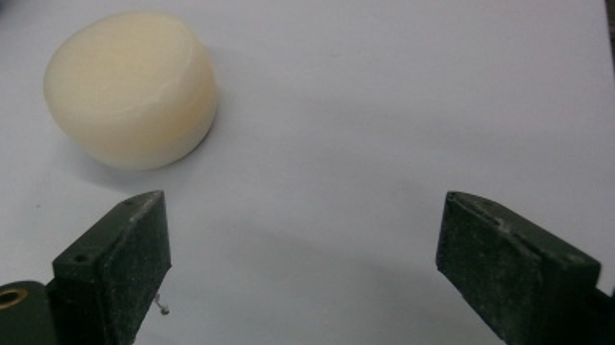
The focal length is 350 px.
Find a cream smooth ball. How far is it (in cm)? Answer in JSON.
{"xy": [131, 90], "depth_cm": 12.6}
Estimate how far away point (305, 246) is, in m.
0.13
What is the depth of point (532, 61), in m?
0.15
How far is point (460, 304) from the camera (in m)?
0.11
